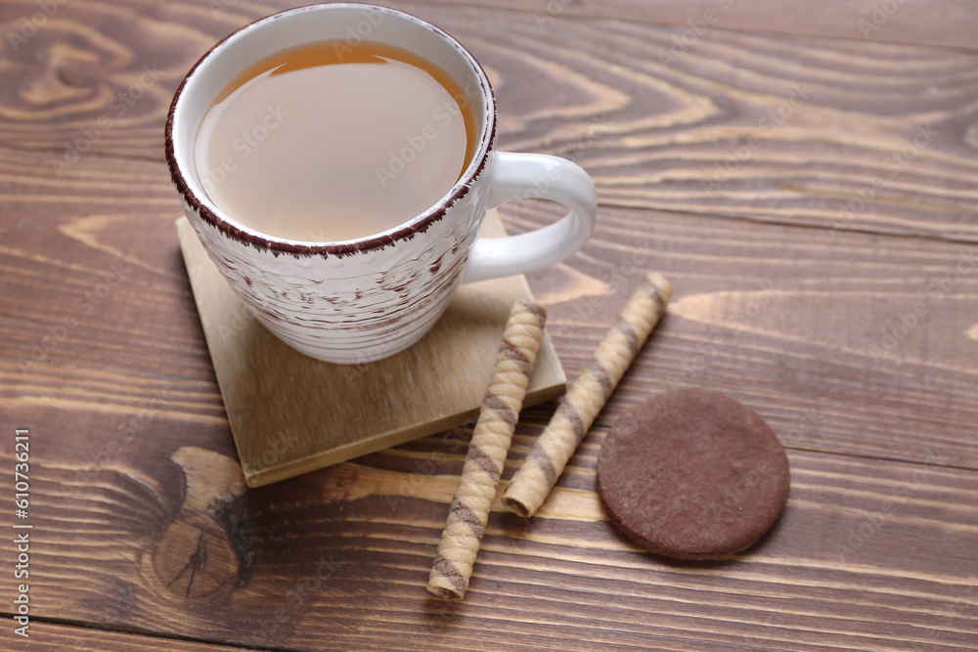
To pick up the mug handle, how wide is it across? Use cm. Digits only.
3.3

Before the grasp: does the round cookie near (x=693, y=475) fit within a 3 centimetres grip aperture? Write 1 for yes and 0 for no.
0

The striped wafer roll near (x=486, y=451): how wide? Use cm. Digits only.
1.1

